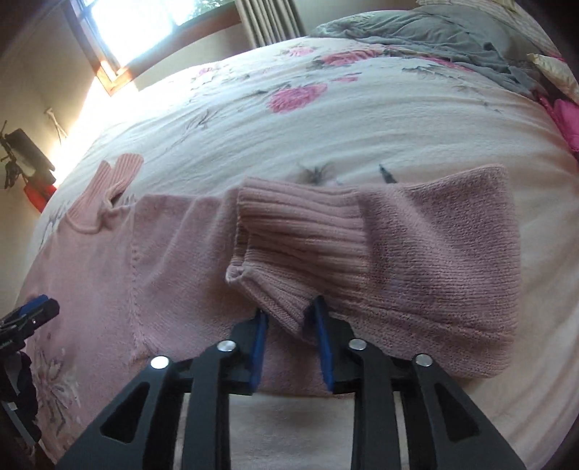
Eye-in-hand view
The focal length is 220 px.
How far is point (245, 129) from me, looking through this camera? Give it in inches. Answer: 9 in
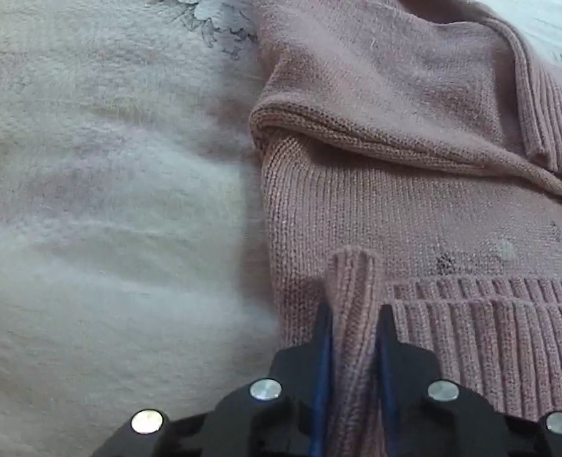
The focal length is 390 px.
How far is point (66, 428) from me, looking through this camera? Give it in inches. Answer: 4 in
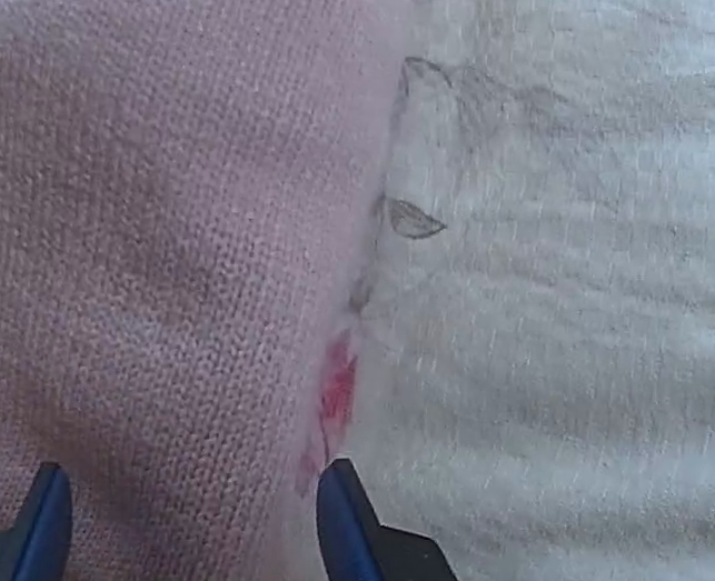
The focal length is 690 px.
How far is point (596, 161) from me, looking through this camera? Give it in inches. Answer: 6 in
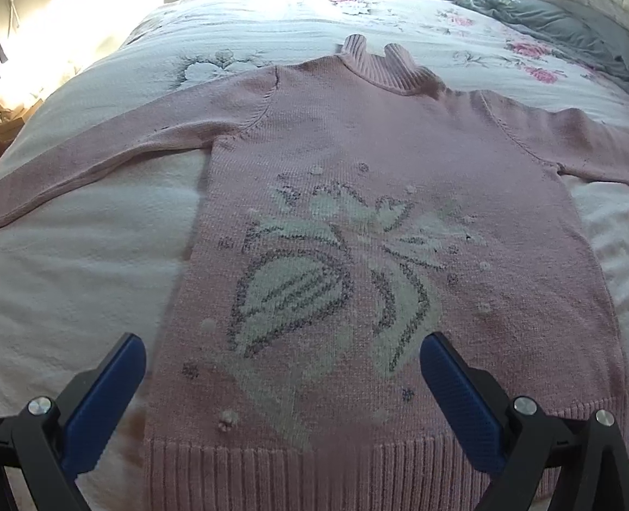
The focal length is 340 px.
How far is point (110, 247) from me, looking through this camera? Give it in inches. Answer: 10 in
